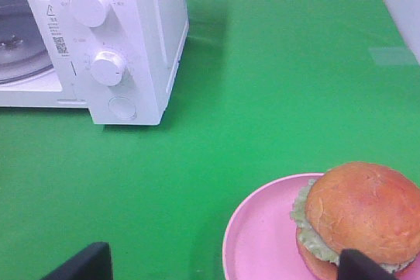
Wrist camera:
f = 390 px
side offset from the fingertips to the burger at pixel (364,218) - Right by 119mm.
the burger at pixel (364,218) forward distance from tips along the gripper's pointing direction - 187mm.
